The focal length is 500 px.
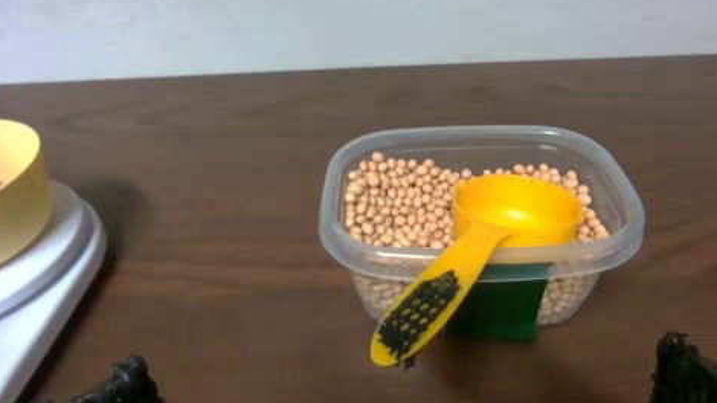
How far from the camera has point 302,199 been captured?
0.383m

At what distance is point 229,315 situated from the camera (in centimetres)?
29.3

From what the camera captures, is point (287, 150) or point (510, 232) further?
point (287, 150)

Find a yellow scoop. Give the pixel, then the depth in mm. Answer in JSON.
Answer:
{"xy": [469, 254], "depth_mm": 204}

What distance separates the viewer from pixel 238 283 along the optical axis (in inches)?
12.40

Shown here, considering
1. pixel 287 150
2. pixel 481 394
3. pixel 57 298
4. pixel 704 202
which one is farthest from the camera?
pixel 287 150

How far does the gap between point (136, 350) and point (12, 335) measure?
0.059 m

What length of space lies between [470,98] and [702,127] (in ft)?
0.703

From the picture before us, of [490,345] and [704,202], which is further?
[704,202]

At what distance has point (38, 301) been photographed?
28.2cm

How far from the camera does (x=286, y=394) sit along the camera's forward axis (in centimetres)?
24.8

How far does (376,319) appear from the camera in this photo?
0.906 ft

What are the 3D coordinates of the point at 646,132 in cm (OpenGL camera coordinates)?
(25.8, 6.3, -42.8)

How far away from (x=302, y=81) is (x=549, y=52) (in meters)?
0.286

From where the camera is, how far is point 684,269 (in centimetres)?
29.2

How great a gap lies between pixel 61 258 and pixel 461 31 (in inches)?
17.63

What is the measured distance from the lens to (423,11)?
547 millimetres

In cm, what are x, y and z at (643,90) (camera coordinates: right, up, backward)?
(29.5, 11.5, -49.6)
